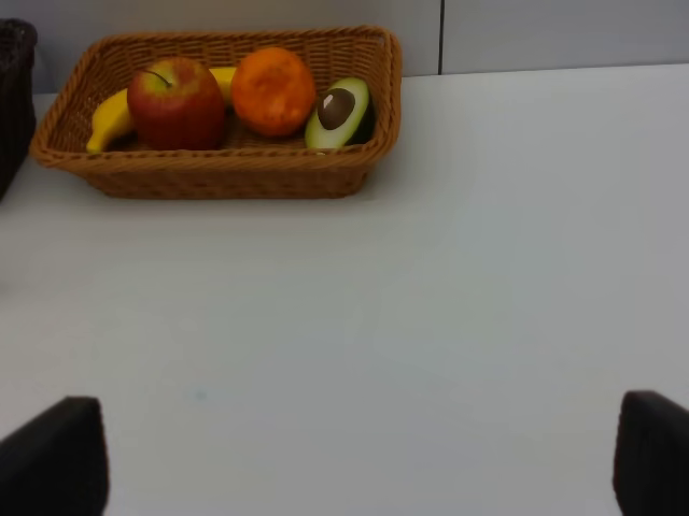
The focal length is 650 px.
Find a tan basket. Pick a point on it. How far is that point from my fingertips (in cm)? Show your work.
Where the fingertips would meet: at (367, 428), depth ≈ 12.0 cm
Tan basket: at (216, 177), depth ≈ 52.0 cm
Forward = object depth − fingertip depth = 52.0 − 12.0 = 40.0 cm
Right of the fingertips ≈ -10.5 cm
Down from the fingertips ≈ -9.8 cm
Distance = √(forward² + right² + down²) = √(40.0² + (-10.5)² + (-9.8)²) = 42.5 cm
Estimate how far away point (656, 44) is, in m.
0.625
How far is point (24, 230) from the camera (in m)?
0.552
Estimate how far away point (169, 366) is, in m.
0.449
